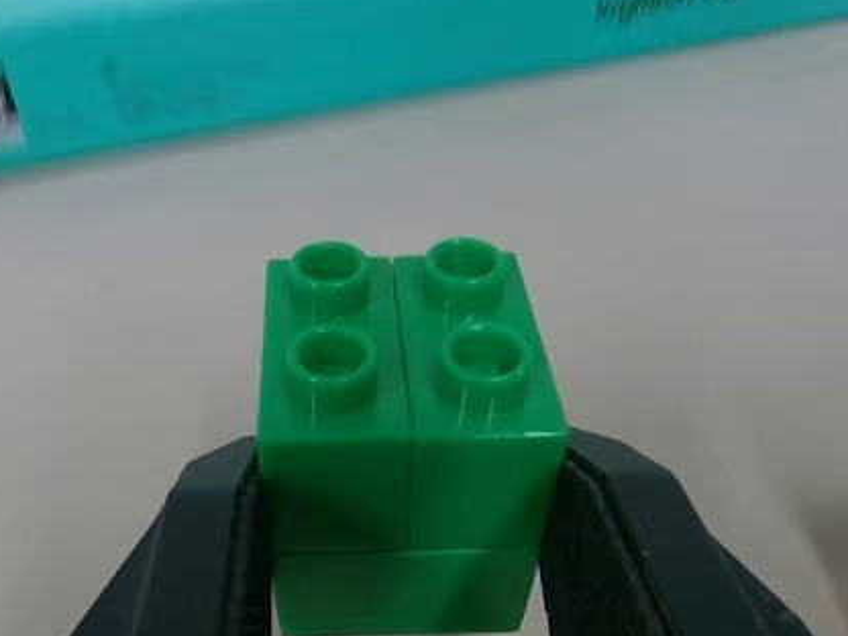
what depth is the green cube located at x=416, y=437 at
~82 millimeters
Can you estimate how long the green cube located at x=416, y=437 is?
~49 millimeters
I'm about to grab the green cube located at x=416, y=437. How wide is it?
~31 millimeters
